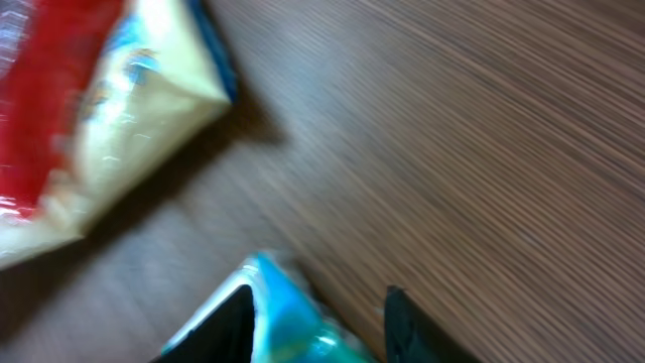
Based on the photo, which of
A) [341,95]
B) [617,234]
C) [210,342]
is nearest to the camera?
[210,342]

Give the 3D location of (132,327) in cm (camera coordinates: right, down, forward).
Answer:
(-9.0, 7.0, 15.5)

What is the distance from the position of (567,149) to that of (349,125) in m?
0.086

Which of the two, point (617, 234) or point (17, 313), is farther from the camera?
point (17, 313)

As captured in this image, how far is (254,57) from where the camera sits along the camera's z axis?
0.554ft

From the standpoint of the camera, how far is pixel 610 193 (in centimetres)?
11.7

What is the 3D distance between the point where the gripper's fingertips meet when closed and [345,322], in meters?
0.044

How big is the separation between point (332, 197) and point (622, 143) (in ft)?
0.364

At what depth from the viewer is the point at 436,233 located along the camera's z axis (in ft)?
0.425

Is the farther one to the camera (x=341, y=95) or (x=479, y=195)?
(x=341, y=95)

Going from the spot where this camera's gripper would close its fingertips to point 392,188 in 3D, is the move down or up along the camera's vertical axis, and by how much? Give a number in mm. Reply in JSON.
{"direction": "up", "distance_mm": 32}

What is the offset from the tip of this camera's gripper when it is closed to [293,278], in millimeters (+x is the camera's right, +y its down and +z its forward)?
(-11, 7, 46)

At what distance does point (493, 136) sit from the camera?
0.431 ft

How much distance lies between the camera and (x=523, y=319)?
0.116 meters

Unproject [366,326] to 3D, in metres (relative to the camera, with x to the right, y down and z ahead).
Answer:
(0.019, 0.058, 0.129)

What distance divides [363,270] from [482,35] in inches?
4.45

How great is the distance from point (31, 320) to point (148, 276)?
0.075 metres

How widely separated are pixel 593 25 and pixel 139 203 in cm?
22.0

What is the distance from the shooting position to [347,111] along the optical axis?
0.150m

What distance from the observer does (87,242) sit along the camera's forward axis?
172 mm

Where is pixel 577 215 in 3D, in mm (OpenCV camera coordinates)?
(95, 13, 119)

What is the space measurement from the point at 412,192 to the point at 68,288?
0.181 m

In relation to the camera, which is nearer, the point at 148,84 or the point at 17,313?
the point at 148,84

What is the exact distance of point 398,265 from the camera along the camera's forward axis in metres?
0.131

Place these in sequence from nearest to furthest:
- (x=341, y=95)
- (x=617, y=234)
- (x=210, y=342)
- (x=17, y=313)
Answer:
(x=210, y=342) → (x=617, y=234) → (x=341, y=95) → (x=17, y=313)

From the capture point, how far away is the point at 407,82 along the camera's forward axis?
0.477 ft

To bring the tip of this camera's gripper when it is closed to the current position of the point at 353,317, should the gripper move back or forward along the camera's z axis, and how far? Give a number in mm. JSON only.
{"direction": "forward", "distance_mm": 36}
